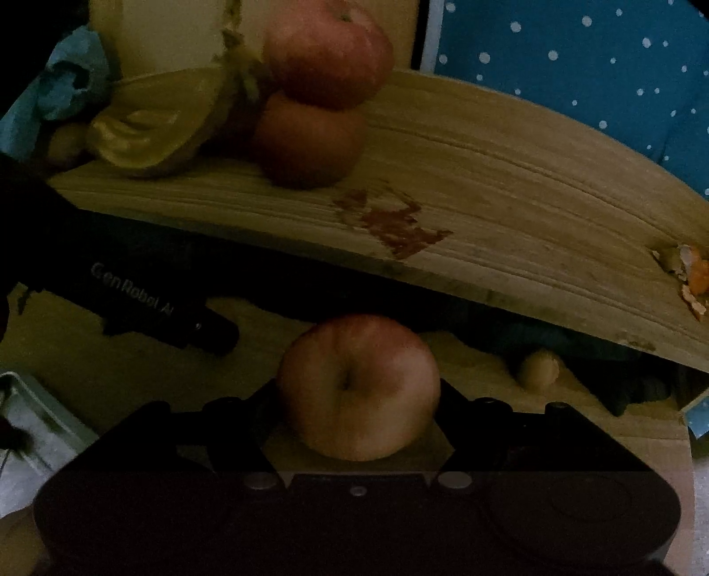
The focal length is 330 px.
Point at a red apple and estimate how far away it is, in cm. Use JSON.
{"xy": [358, 388], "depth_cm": 10.6}
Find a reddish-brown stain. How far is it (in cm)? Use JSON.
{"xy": [394, 221], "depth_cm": 17.3}
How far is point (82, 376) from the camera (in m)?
0.163
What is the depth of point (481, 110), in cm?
17.7
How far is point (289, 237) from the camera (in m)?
0.163
